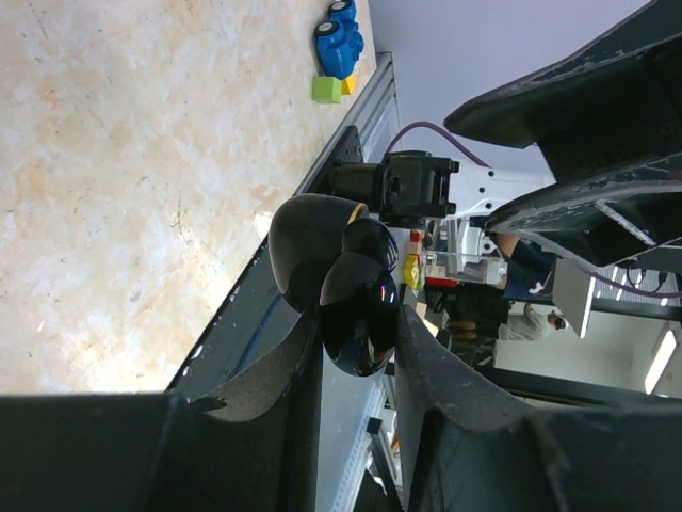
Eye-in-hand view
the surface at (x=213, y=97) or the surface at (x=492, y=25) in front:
the surface at (x=213, y=97)
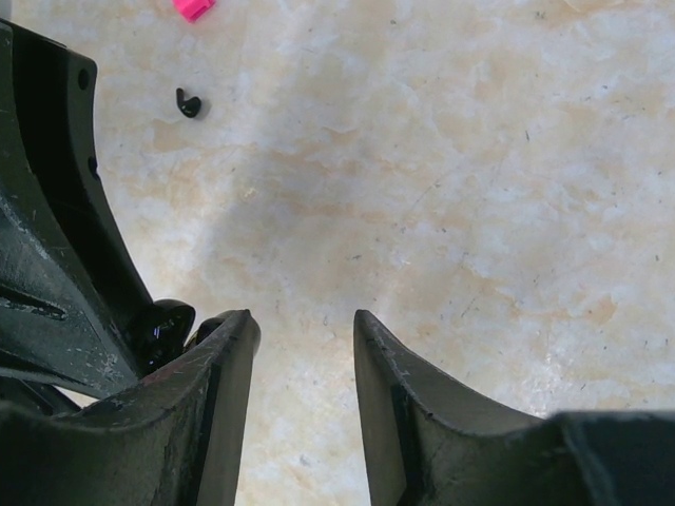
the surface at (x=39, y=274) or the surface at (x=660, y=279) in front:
the surface at (x=39, y=274)
